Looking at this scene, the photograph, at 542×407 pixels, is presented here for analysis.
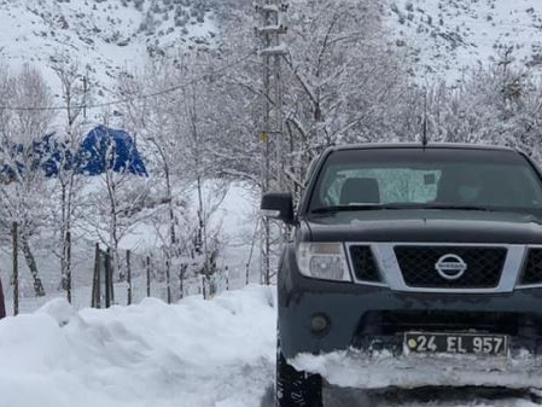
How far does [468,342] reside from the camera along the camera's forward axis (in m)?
5.23

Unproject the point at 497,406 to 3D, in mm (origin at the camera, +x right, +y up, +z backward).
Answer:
(1185, -1061, -5460)

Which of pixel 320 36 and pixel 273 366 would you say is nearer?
pixel 273 366

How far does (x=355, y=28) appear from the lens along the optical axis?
34.2m

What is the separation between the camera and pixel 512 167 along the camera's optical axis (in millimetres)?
6874

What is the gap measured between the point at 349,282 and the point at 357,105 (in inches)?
1151

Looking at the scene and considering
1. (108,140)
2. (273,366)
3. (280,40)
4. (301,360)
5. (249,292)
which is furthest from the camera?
(108,140)

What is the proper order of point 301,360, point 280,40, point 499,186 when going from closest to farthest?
point 301,360, point 499,186, point 280,40

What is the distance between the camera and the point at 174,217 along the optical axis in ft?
123

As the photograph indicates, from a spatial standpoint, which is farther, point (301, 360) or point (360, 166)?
point (360, 166)

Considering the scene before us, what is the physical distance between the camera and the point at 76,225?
3939 cm

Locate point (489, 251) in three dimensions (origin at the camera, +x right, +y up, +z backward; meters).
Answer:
(1.13, -0.25, -5.37)

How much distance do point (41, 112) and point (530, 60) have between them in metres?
23.5

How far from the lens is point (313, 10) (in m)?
34.4

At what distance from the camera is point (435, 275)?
17.5 feet

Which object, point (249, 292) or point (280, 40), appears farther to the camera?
point (280, 40)

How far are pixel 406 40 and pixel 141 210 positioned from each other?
12.3 meters

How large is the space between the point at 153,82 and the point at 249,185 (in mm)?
9995

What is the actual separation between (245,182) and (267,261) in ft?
29.9

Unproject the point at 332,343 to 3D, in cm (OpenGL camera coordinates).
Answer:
(32, -73, -534)

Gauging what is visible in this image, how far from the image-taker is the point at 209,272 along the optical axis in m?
36.9

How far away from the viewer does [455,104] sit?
4010 centimetres

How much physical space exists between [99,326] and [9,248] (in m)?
34.7
